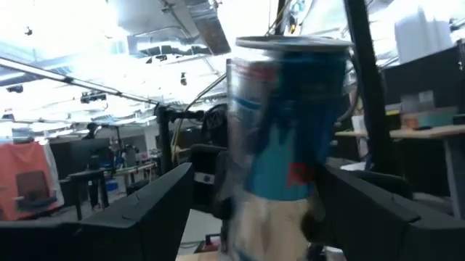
[request] fingers -> the blue canned beverage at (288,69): lateral, vertical, depth in m? Answer in a sentence.
[reply] In the tool frame, the blue canned beverage is offset from the fingertips by 0.009m to the right, 0.048m up and 0.009m back.
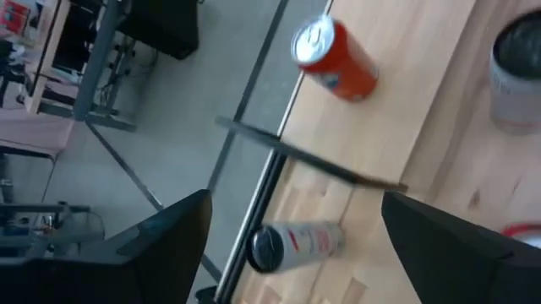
[request] fingers -> the white can at (516,89): lateral, vertical, depth in m? Answer in a sentence.
[reply] In the tool frame, the white can at (516,89) is offset from the fingertips by 0.174m to the right, 0.032m up and 0.114m forward.
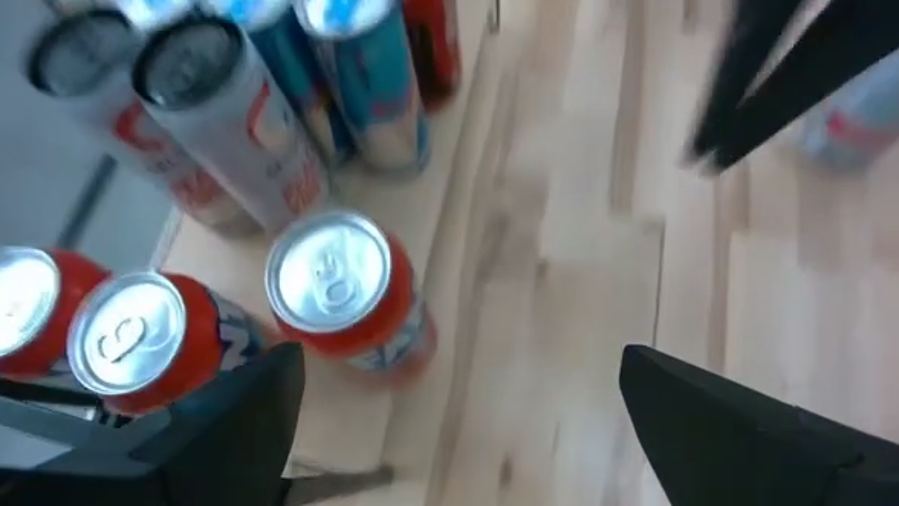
[request] fingers -> the silver can at (205,84): lateral, vertical, depth in m? Answer in a sentence.
[reply] In the tool frame, the silver can at (205,84) is offset from the fingertips by 0.103m to the left, 0.061m up and 0.132m forward.
